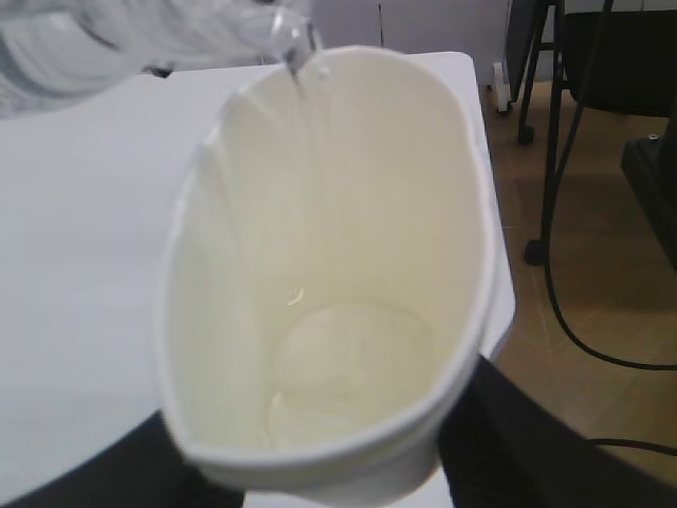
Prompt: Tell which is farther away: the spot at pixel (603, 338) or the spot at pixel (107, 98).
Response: the spot at pixel (603, 338)

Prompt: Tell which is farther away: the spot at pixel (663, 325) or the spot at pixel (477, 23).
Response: the spot at pixel (477, 23)

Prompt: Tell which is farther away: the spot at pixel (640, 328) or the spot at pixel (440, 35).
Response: the spot at pixel (440, 35)

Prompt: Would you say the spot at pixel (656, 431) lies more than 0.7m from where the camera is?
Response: yes

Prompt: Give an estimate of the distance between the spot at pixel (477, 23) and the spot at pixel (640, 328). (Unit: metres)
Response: about 1.32m

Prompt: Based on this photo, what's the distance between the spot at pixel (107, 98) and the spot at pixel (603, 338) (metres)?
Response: about 1.21m

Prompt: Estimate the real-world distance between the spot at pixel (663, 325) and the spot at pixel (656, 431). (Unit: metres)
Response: about 0.30m

